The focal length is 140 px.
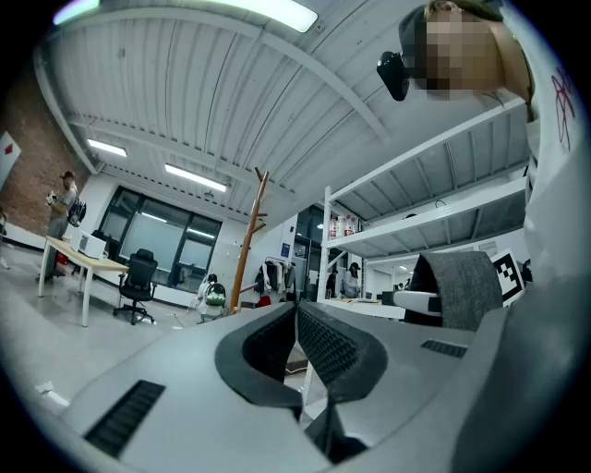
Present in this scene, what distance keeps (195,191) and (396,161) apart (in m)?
4.09

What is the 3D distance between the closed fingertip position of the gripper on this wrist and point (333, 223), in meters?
1.02

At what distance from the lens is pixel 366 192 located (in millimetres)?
1058

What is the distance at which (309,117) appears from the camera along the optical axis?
1400 mm

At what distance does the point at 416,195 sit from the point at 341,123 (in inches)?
48.36

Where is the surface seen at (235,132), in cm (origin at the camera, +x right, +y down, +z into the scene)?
(-83.1, -146.6, 162.8)

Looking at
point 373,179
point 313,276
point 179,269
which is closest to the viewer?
point 373,179

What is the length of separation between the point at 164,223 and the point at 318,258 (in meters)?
5.48

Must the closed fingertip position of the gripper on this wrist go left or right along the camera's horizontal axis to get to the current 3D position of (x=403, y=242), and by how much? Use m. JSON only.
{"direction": "right", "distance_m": 0.757}

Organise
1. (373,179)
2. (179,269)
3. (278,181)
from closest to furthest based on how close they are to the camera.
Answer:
(373,179) → (278,181) → (179,269)

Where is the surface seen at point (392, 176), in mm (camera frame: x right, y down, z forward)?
(705, -424, 839)

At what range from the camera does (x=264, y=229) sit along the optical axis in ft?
14.20

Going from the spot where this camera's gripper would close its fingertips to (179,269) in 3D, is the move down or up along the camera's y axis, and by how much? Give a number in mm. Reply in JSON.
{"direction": "down", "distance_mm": 852}

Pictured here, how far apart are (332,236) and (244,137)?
1.87m

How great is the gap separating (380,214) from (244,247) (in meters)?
1.34

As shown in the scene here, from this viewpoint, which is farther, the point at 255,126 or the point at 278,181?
the point at 278,181

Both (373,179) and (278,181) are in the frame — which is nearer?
(373,179)

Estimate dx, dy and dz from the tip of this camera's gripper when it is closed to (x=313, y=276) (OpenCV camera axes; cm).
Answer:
(73.4, 156.2, 525.9)

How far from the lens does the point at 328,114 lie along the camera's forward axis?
4.352ft

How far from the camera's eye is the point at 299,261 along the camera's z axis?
5.18 meters

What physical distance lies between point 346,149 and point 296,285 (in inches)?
173.60

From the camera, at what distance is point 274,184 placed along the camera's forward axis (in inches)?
102.51

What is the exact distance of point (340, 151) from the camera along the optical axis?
1.80 meters

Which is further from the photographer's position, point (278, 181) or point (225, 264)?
point (225, 264)

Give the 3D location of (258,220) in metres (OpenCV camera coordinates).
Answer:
(-1.134, -0.484, 4.230)

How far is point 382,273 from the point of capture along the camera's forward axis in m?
7.68

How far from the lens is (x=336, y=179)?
232.7 cm
